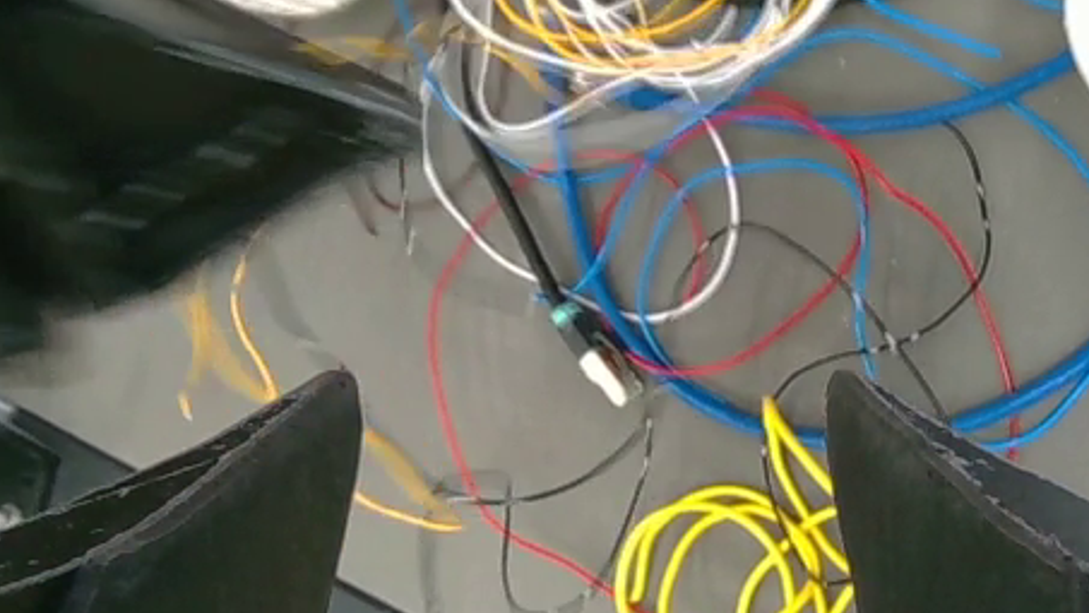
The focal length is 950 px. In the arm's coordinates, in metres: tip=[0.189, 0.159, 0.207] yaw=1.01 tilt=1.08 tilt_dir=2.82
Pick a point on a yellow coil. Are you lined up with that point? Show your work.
Yellow coil: pixel (772, 602)
Where the gripper would land if lowered straight down: (826, 404)
Gap right in the image ≈ -0.021 m
Gap up in the image ≈ -0.068 m
Image right, in the arm's axes = (cos(yaw), sin(yaw)) = (cos(1.01), sin(1.01)) = (0.532, 0.847)
Image up, in the arm's axes = (-sin(yaw), cos(yaw)) = (-0.847, 0.532)
Move = gap right × image right + gap up × image up = -0.021 × (0.532, 0.847) + (-0.068) × (-0.847, 0.532) = (0.046, -0.054) m
New position = tip + move = (0.189, 0.159) + (0.046, -0.054) = (0.235, 0.105) m
Distance to move = √(0.046² + (-0.054)²) = 0.071 m
Lined up (within 0.02 m)? 0.071 ≥ 0.02, so no
